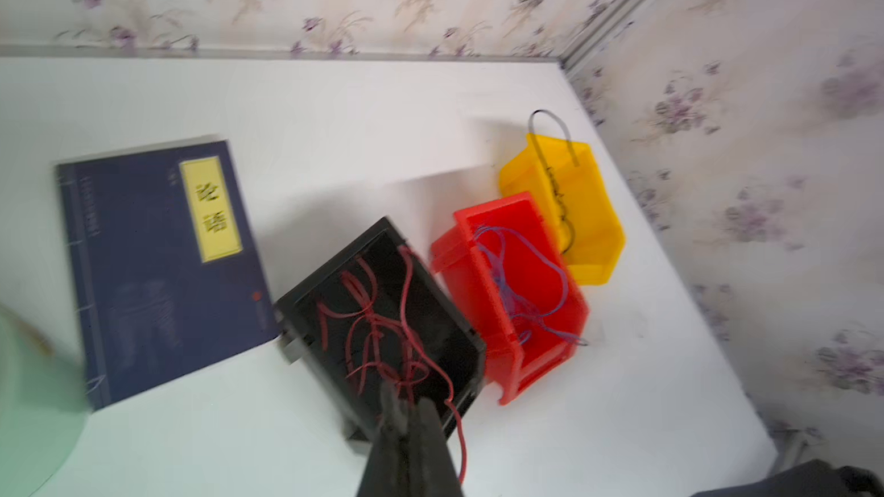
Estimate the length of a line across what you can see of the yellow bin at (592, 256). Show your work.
True size ≈ 18.1 cm
Edge pixels: (526, 148), (619, 256)
Size in pixels = √((619 − 526)² + (256 − 148)²) = 143 px
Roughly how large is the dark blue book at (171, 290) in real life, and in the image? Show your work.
True size ≈ 18.2 cm
Edge pixels: (150, 151), (184, 374)
Size in pixels = √((184 − 150)² + (374 − 151)²) = 226 px
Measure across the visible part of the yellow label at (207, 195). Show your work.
True size ≈ 9.1 cm
Edge pixels: (198, 159), (222, 257)
Size in pixels = √((222 − 198)² + (257 − 159)²) = 101 px
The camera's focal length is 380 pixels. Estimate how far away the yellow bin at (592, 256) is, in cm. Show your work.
Distance = focal length × true size ÷ size in pixels = 380 × 18.1 ÷ 143 = 48.1 cm
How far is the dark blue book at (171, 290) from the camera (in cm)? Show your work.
Distance = focal length × true size ÷ size in pixels = 380 × 18.2 ÷ 226 = 30.6 cm
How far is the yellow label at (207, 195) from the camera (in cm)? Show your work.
Distance = focal length × true size ÷ size in pixels = 380 × 9.1 ÷ 101 = 34.2 cm
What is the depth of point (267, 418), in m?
0.310
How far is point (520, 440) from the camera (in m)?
0.402
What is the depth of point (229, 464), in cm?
28.8
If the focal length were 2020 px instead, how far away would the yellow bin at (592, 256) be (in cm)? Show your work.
Distance = focal length × true size ÷ size in pixels = 2020 × 18.1 ÷ 143 = 255.7 cm
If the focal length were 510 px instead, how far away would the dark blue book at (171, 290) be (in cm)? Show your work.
Distance = focal length × true size ÷ size in pixels = 510 × 18.2 ÷ 226 = 41.1 cm
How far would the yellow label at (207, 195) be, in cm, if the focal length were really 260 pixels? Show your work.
Distance = focal length × true size ÷ size in pixels = 260 × 9.1 ÷ 101 = 23.4 cm
